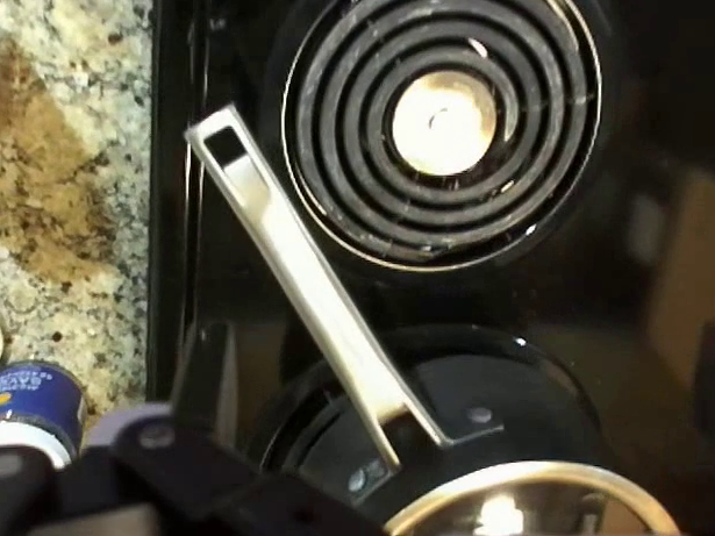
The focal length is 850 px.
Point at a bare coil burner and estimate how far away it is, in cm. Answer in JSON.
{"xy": [444, 120], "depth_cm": 43.1}
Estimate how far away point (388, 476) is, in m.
0.393
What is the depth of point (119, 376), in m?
0.539
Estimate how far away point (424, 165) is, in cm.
43.7
